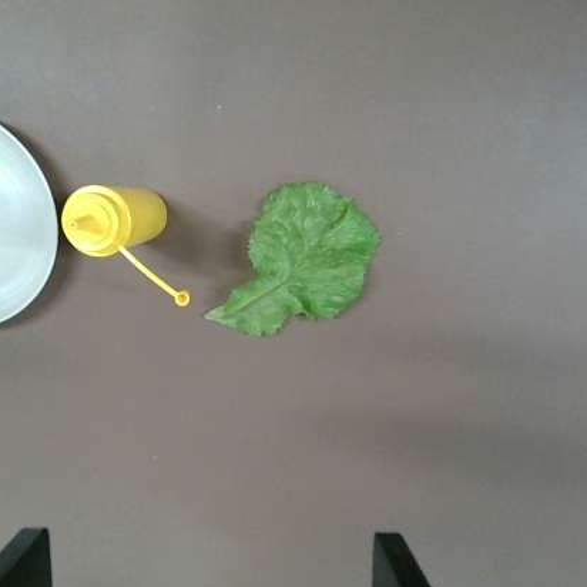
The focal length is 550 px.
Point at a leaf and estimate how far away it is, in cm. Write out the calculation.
Pixel: (314, 242)
Endpoints: (267, 334), (339, 195)
Apparent span = √((339 − 267)² + (334 − 195)²) = 157 px
Real span ≈ 14.2 cm
Depth = focal length × real span ÷ apparent span = 550 × 14.2 ÷ 157 = 49.7 cm
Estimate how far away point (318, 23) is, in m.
0.46
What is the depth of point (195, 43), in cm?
46.4
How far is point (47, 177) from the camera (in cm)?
50.0
